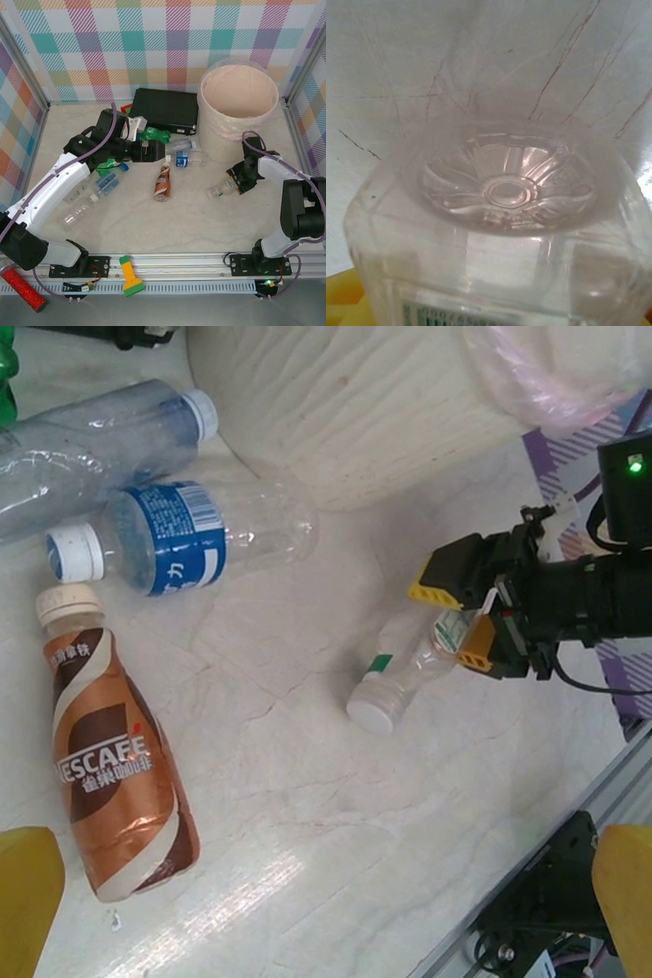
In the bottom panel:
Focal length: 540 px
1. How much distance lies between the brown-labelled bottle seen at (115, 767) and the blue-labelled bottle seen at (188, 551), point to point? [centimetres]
~12.1 cm
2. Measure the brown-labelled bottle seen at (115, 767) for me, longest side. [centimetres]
~16.2 cm
